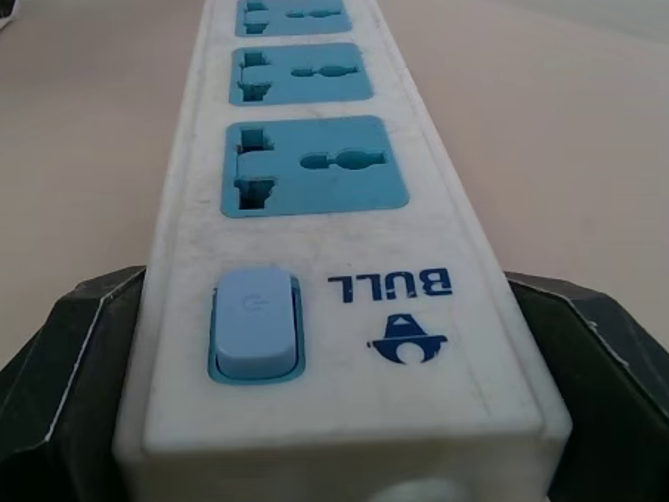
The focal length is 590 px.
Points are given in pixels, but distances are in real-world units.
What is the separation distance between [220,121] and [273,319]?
59 millimetres

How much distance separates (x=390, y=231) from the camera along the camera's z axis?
0.091 m

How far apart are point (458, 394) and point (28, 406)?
1.87 inches

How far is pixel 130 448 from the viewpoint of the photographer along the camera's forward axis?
0.064 m

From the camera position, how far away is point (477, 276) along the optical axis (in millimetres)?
84

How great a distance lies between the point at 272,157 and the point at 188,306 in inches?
1.52

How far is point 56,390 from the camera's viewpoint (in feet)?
0.194

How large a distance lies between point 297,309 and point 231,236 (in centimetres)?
1.9

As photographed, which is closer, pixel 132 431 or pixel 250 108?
pixel 132 431

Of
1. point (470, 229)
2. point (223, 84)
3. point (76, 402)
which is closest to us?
point (76, 402)

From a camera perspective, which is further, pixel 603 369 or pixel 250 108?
pixel 250 108

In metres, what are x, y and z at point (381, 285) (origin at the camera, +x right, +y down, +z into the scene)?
(0.006, 0.005, 0.081)

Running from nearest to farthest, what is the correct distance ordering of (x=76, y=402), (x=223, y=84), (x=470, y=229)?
(x=76, y=402) → (x=470, y=229) → (x=223, y=84)

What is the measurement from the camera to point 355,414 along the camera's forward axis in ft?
0.222

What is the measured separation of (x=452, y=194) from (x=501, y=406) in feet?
0.133

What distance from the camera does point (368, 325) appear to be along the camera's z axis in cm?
7.6

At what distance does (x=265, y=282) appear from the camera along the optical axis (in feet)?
0.252

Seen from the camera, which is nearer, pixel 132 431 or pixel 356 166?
pixel 132 431

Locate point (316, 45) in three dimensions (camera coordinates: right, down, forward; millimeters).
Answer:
(-4, -51, 144)

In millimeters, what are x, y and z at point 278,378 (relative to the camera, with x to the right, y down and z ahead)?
(-7, 15, 70)

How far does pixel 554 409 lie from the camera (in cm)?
7.1

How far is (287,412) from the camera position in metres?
0.067
